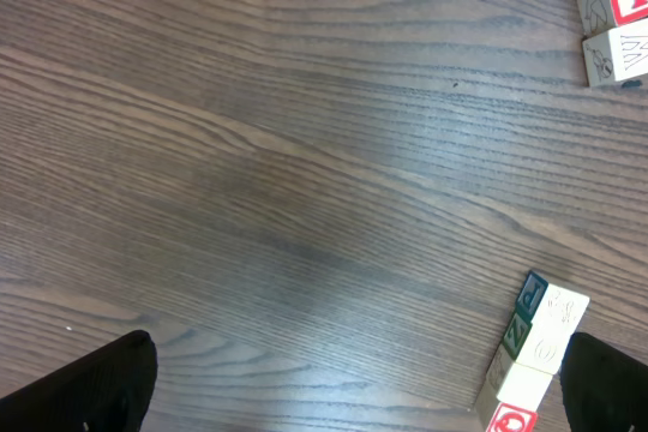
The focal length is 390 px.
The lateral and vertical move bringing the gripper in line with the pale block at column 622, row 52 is 0.160 m to the right and 0.059 m up.
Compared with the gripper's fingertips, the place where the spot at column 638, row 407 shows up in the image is lower.
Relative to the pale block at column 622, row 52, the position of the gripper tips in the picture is lower.
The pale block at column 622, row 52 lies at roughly 0.228 m from the camera.
